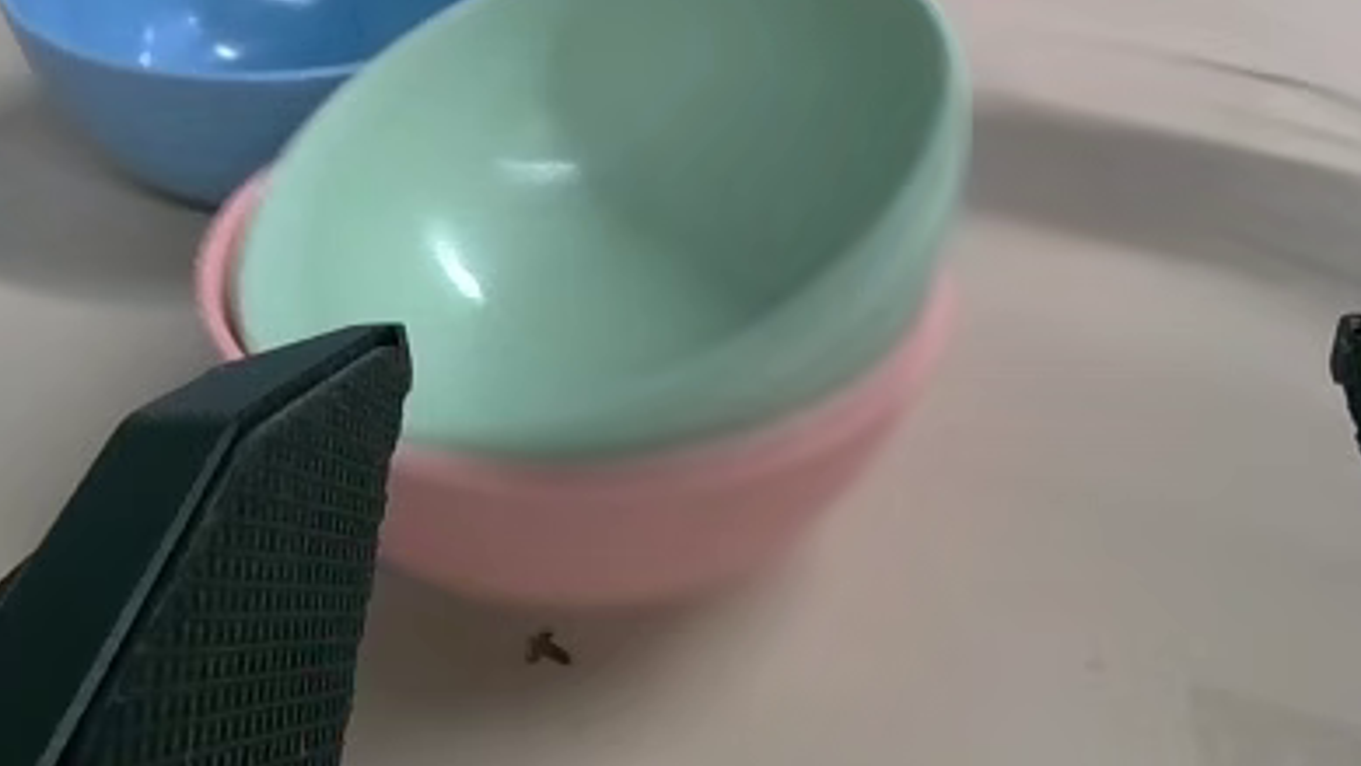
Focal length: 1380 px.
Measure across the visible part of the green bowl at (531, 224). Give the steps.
Actual span ≈ 12.6 cm
Endpoints: (234, 299), (967, 115)
Span in the image = √((967 - 234)² + (299 - 115)²) = 756 px
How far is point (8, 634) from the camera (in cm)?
6.2
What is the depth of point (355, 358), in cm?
9.3
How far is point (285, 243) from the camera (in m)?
0.245
